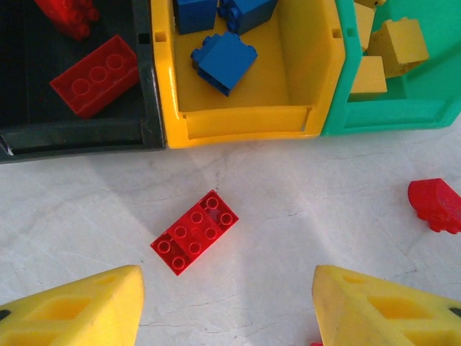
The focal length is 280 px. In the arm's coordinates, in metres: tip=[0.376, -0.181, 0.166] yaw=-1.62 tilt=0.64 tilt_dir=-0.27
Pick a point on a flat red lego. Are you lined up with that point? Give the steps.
Flat red lego: pixel (196, 232)
Where the gripper would land if lowered vertically: (201, 247)
Gap right in the image ~ -0.004 m
Gap up in the image ~ 0.012 m
Image right, in the arm's axes = (cos(yaw), sin(yaw)) = (cos(-1.62), sin(-1.62)) = (-0.049, -0.999)
Image up, in the arm's axes = (-sin(yaw), cos(yaw)) = (0.999, -0.049)
Move = gap right * image right + gap up * image up = -0.004 * (-0.049, -0.999) + 0.012 * (0.999, -0.049) = (0.012, 0.003) m
Target = tip + move = (0.376, -0.181) + (0.012, 0.003) = (0.388, -0.178) m
Length of the move = sqrt(0.012**2 + 0.003**2) = 0.012 m
Lined up (within 0.02 m)? 0.012 < 0.02, so yes
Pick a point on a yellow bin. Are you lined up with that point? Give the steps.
Yellow bin: pixel (245, 119)
Where the gripper would land if lowered vertically: (201, 247)
Gap right in the image ~ 0.028 m
Gap up in the image ~ 0.093 m
Image right, in the arm's axes = (cos(yaw), sin(yaw)) = (cos(-1.62), sin(-1.62)) = (-0.049, -0.999)
Image up, in the arm's axes = (-sin(yaw), cos(yaw)) = (0.999, -0.049)
Move = gap right * image right + gap up * image up = 0.028 * (-0.049, -0.999) + 0.093 * (0.999, -0.049) = (0.092, -0.033) m
Target = tip + move = (0.376, -0.181) + (0.092, -0.033) = (0.468, -0.214) m
Length of the move = sqrt(0.092**2 + (-0.033)**2) = 0.098 m
Lined up (within 0.02 m)? 0.098 >= 0.02, so no
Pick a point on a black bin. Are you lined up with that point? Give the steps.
Black bin: pixel (79, 130)
Where the gripper would land if lowered vertically: (201, 247)
Gap right in the image ~ -0.085 m
Gap up in the image ~ 0.081 m
Image right, in the arm's axes = (cos(yaw), sin(yaw)) = (cos(-1.62), sin(-1.62)) = (-0.049, -0.999)
Image up, in the arm's axes = (-sin(yaw), cos(yaw)) = (0.999, -0.049)
Move = gap right * image right + gap up * image up = -0.085 * (-0.049, -0.999) + 0.081 * (0.999, -0.049) = (0.085, 0.081) m
Target = tip + move = (0.376, -0.181) + (0.085, 0.081) = (0.461, -0.100) m
Length of the move = sqrt(0.085**2 + 0.081**2) = 0.117 m
Lined up (within 0.02 m)? 0.117 >= 0.02, so no
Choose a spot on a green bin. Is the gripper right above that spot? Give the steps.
Green bin: pixel (410, 112)
Where the gripper would land if lowered vertically: (201, 247)
Gap right in the image ~ 0.167 m
Gap up in the image ~ 0.106 m
Image right, in the arm's axes = (cos(yaw), sin(yaw)) = (cos(-1.62), sin(-1.62)) = (-0.049, -0.999)
Image up, in the arm's axes = (-sin(yaw), cos(yaw)) = (0.999, -0.049)
Move = gap right * image right + gap up * image up = 0.167 * (-0.049, -0.999) + 0.106 * (0.999, -0.049) = (0.098, -0.172) m
Target = tip + move = (0.376, -0.181) + (0.098, -0.172) = (0.474, -0.353) m
Length of the move = sqrt(0.098**2 + (-0.172)**2) = 0.198 m
Lined up (within 0.02 m)? 0.198 >= 0.02, so no
